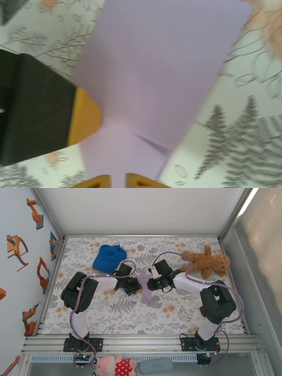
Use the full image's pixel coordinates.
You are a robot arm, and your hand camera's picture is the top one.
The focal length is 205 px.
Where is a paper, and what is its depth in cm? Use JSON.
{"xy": [157, 73], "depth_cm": 14.2}
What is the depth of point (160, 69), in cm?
14.1
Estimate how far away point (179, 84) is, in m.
0.137
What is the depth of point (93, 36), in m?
0.161
